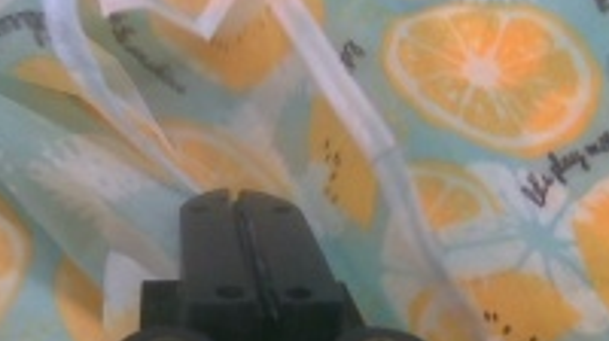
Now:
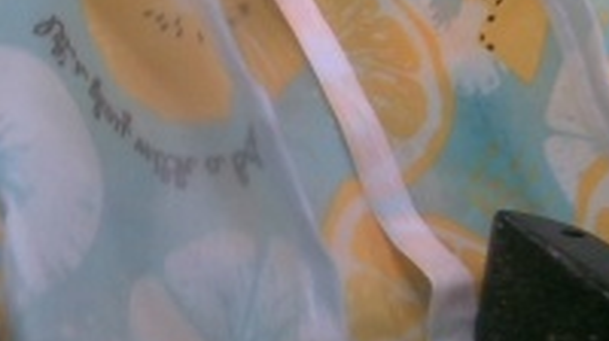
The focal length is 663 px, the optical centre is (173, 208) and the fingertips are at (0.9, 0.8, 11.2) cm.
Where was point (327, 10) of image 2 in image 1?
[196, 177]
